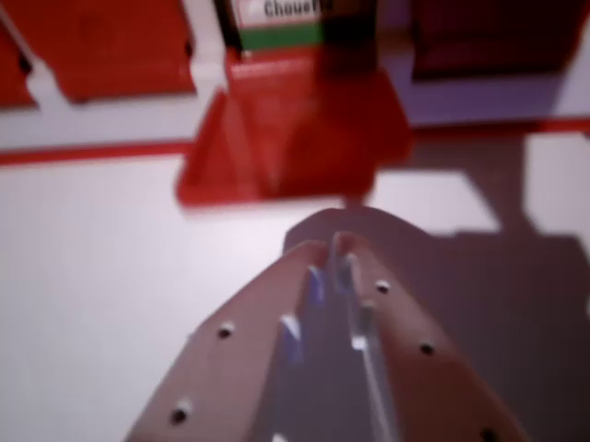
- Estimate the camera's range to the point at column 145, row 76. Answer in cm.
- approximately 6.0 cm
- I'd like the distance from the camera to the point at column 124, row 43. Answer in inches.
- approximately 2.2 in
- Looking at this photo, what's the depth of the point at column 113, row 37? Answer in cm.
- approximately 5.5 cm
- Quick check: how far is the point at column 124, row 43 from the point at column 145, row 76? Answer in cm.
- approximately 0.6 cm
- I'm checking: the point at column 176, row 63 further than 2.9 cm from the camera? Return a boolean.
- true
